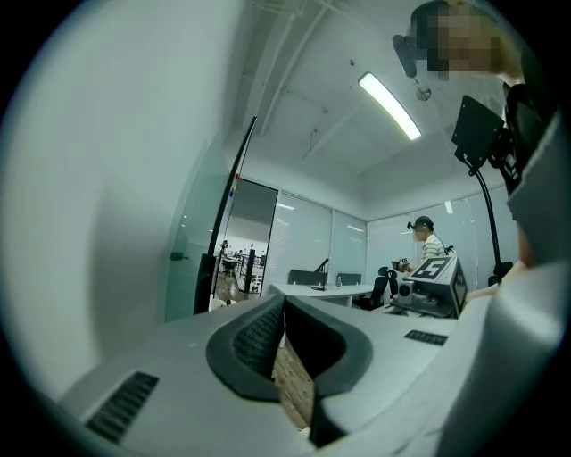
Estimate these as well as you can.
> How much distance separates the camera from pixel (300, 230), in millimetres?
roughly 2326 mm
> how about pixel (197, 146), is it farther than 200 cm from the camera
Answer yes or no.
no
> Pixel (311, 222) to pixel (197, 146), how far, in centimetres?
roughly 204.0 cm
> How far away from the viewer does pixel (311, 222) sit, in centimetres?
roughly 244.2 cm
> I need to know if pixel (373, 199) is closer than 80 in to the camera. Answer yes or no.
no
